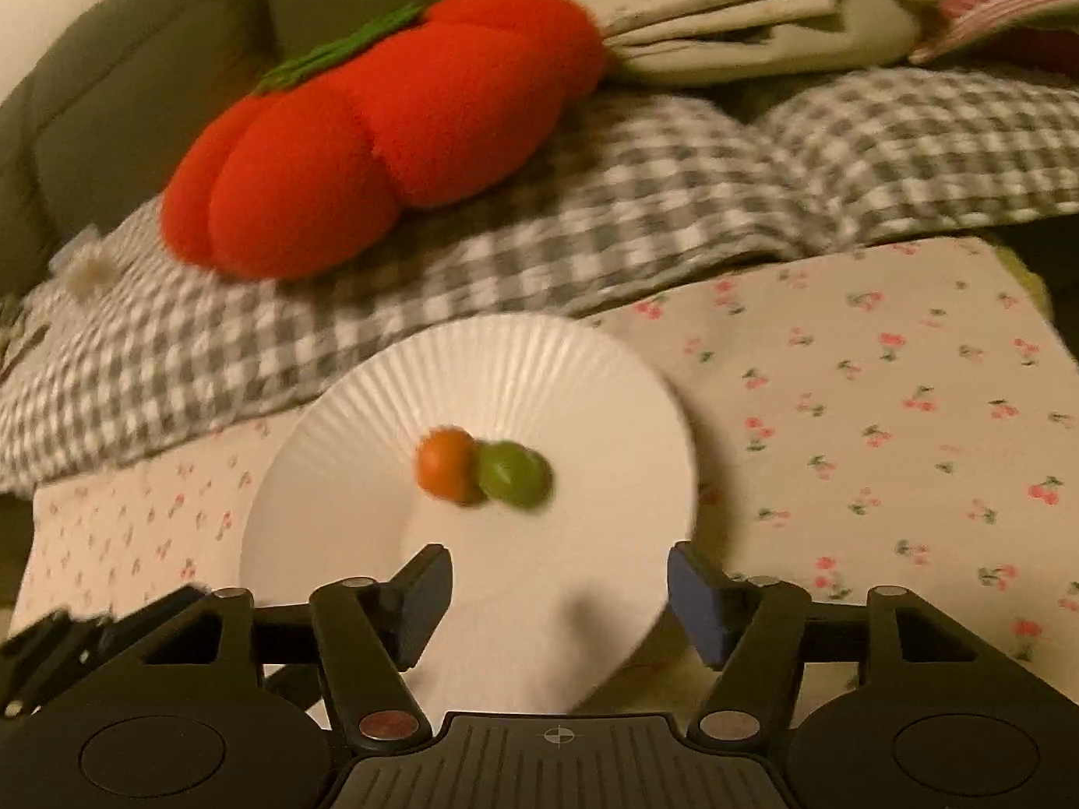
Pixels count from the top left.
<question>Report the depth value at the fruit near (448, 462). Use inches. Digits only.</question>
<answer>10.4</answer>
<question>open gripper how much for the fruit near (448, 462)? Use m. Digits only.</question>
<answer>0.030</answer>
